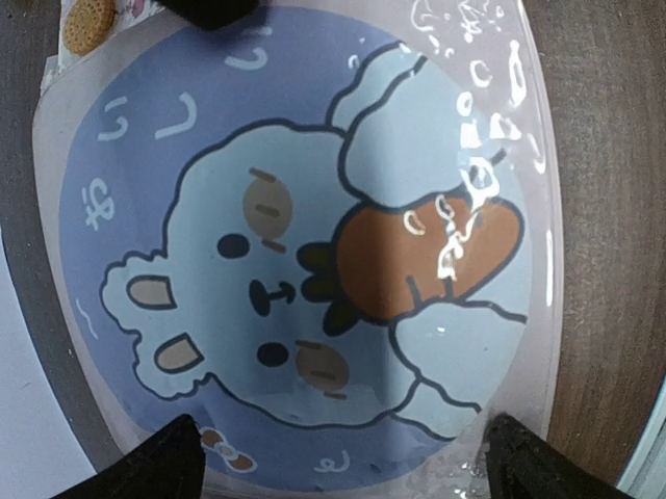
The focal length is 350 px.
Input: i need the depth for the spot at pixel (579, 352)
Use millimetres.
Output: It's roughly 133 millimetres from the lens.
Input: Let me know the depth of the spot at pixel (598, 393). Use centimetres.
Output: 13.3 centimetres from the camera.
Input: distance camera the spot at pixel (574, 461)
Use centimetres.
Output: Approximately 14.6 centimetres.
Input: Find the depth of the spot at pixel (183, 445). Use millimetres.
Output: Its depth is about 81 millimetres.
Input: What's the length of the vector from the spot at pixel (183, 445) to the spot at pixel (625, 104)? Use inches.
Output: Roughly 7.7 inches in a straight line.
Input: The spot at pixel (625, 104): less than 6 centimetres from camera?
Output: No.
